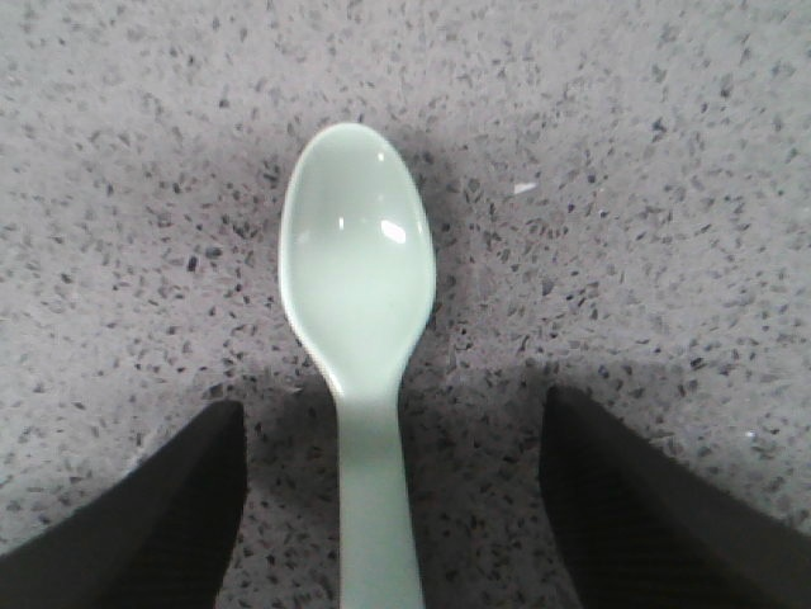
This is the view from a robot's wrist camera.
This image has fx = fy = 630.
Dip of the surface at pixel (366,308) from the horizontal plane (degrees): 26
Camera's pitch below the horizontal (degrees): 82
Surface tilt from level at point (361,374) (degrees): 4
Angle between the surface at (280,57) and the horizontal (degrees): 0
